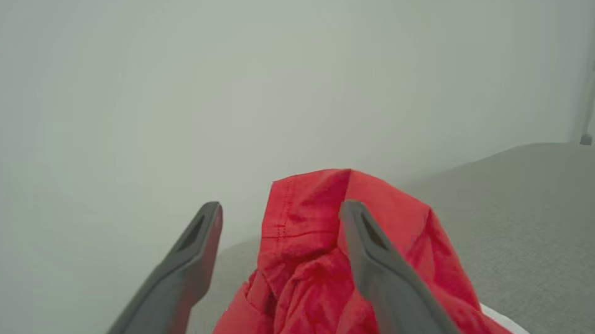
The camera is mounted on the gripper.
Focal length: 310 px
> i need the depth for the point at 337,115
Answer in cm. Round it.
64 cm
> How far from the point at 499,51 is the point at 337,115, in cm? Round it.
39 cm
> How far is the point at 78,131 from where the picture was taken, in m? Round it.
0.43 m
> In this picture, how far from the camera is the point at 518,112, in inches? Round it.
31 in
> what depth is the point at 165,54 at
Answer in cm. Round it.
46 cm
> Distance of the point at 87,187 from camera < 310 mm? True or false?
false
